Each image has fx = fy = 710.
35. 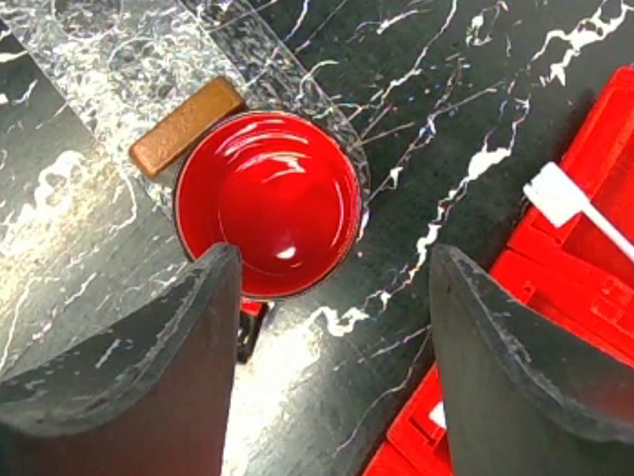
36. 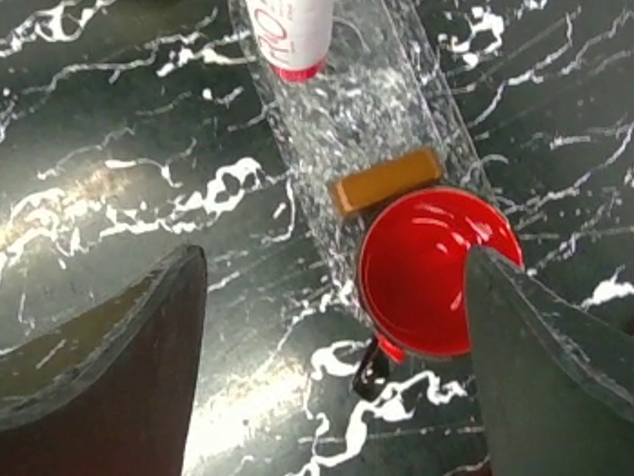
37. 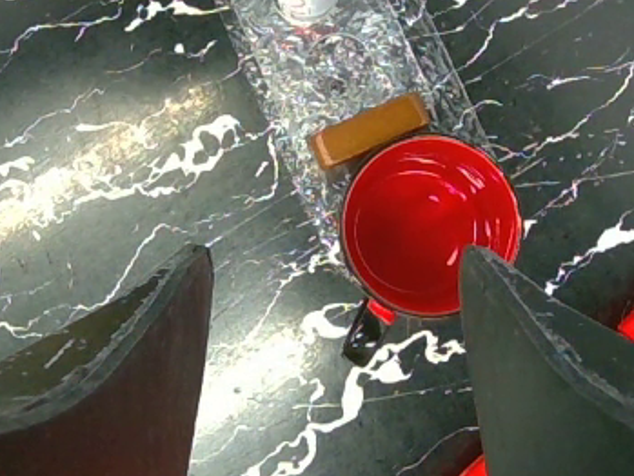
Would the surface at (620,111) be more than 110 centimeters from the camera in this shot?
No.
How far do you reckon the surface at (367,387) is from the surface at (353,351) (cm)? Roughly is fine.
8 centimeters.
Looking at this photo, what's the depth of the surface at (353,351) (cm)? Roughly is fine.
35 centimeters.
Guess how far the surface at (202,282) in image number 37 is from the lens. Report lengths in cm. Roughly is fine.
14 centimeters.
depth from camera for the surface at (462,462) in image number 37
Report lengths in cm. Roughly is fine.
42 centimeters.
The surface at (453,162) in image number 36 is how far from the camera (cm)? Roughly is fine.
46 centimeters.
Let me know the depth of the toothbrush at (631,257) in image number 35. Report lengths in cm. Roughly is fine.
37 centimeters.
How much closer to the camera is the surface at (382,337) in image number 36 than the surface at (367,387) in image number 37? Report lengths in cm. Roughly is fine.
6 centimeters.
